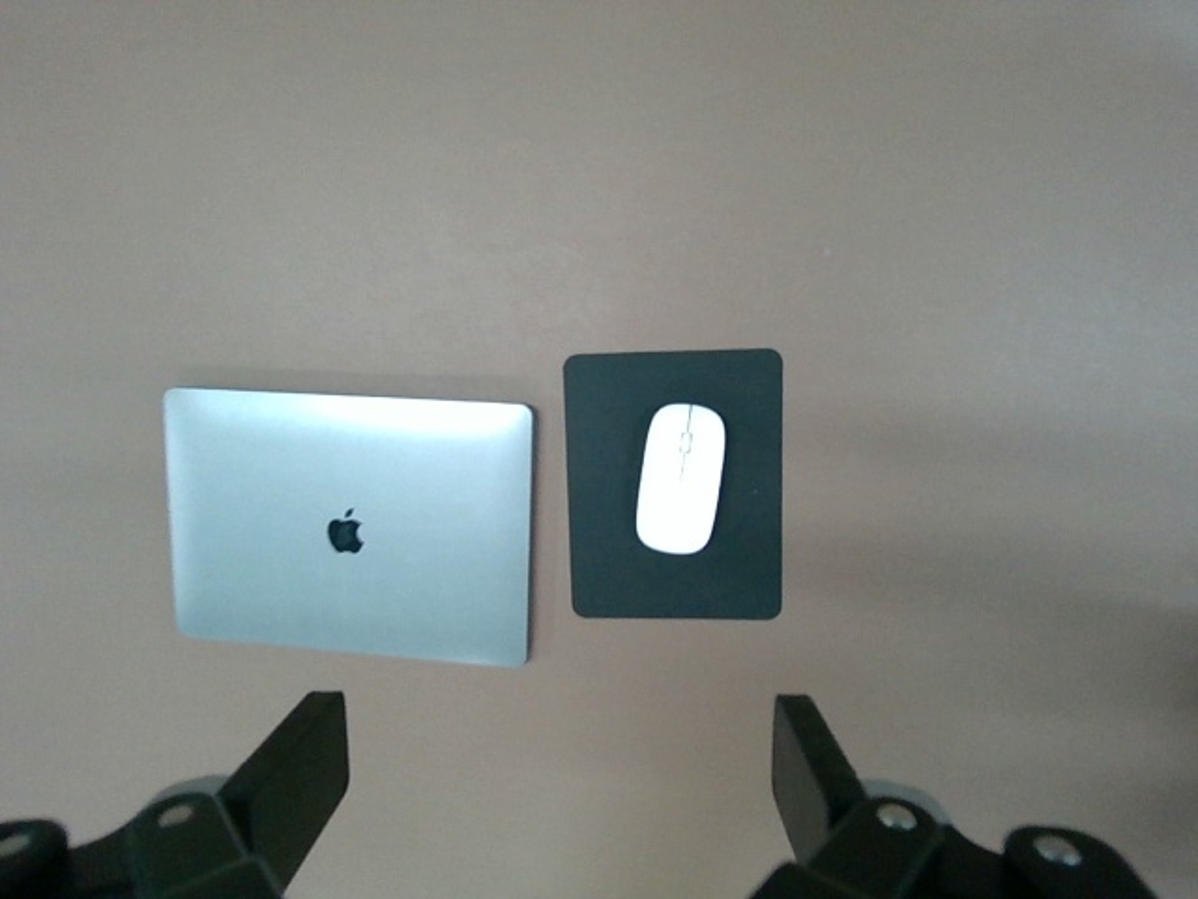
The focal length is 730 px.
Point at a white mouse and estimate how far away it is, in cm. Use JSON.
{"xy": [684, 444], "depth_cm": 52.8}
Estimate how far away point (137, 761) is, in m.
0.64
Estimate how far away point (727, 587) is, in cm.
56.2
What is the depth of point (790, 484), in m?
0.55
